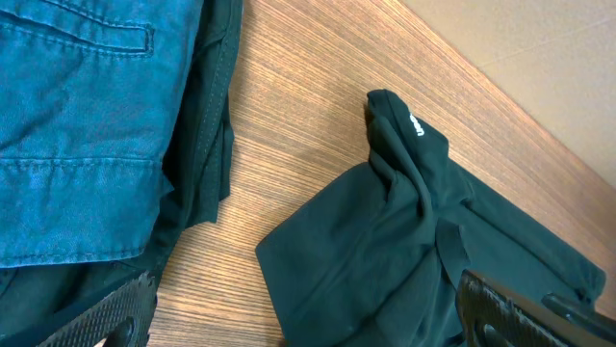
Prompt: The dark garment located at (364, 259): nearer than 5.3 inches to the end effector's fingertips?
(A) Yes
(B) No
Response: B

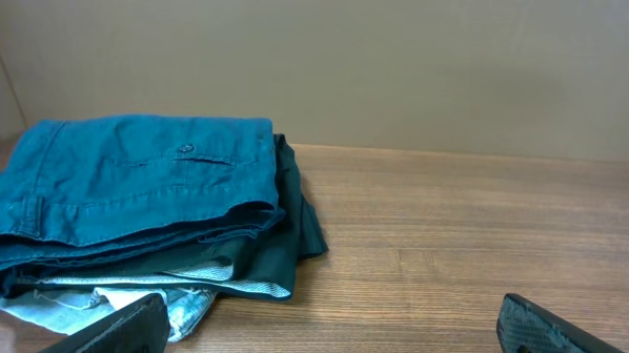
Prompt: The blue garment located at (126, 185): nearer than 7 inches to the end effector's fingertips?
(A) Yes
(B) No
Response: B

